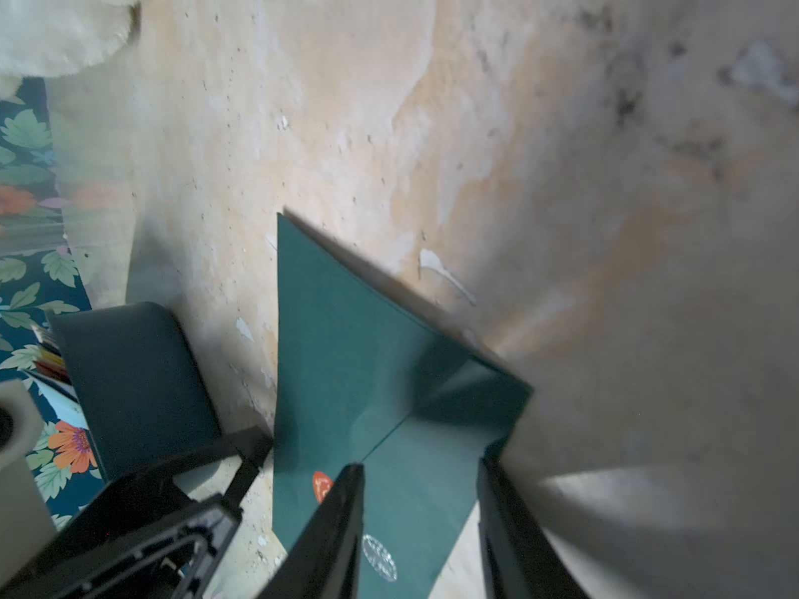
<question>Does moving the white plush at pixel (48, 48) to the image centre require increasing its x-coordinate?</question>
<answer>Yes</answer>
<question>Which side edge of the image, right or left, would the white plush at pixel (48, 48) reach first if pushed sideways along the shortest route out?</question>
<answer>Left</answer>
